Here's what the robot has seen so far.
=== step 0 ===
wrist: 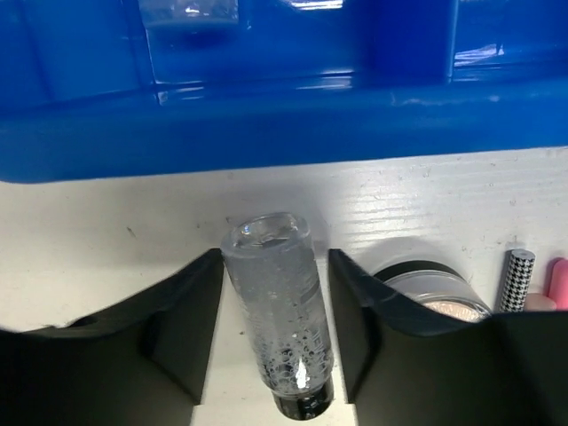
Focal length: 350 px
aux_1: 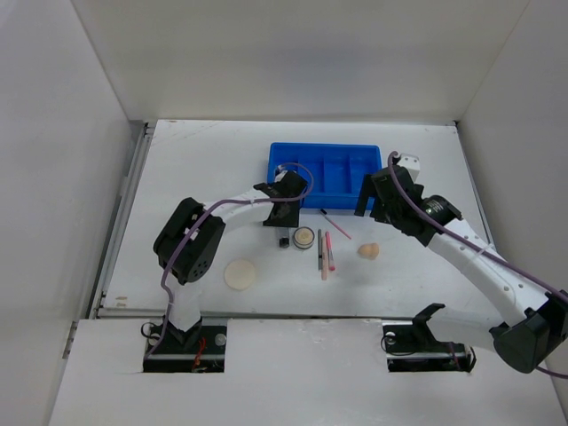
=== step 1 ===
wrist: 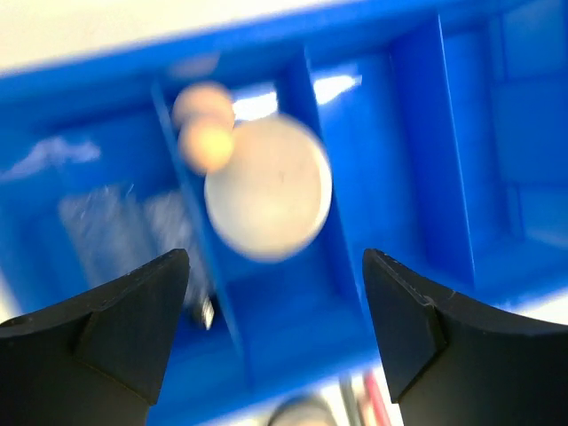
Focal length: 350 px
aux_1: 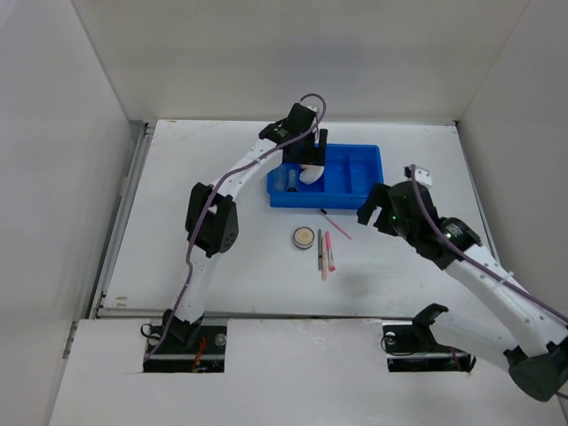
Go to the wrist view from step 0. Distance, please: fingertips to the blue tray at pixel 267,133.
Distance from the claw tips to the blue tray at pixel 267,133 is estimated at 10.0cm.
